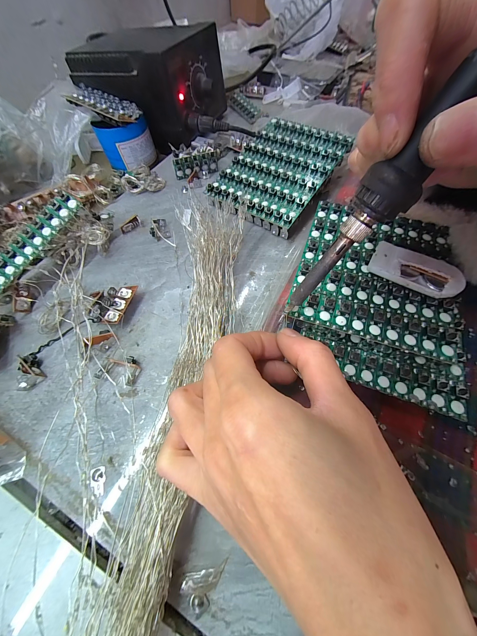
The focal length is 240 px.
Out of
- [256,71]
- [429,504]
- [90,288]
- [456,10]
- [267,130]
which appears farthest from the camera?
[256,71]

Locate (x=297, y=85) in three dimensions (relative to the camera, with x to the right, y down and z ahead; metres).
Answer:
(0.082, -0.325, 0.325)

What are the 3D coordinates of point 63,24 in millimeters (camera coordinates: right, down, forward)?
(-239, -401, 322)

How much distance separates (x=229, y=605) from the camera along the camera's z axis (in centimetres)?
11.0

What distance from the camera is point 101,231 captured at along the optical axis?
0.639 feet

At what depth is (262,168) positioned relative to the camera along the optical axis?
0.23 m

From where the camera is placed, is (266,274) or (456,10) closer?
(456,10)

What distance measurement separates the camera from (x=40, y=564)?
4.49 inches

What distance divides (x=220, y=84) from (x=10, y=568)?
45.9 cm

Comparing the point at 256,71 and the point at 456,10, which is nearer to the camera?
the point at 456,10

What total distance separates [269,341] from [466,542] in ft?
0.44

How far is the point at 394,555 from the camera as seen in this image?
0.06m

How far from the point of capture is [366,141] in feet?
0.33

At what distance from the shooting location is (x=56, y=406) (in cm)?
15.2

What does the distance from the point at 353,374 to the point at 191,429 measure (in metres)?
0.10

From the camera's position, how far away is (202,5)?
0.52 m

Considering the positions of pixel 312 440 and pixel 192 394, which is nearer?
pixel 312 440

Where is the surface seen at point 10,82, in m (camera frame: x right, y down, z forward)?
(-0.295, -0.305, 0.308)

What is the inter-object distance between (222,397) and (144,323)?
0.12 m

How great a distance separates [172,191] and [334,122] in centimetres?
18.5

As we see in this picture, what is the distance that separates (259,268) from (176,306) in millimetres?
75

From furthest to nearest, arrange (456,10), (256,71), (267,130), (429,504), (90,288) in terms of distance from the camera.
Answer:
(256,71)
(267,130)
(90,288)
(429,504)
(456,10)

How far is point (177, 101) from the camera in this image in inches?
10.00
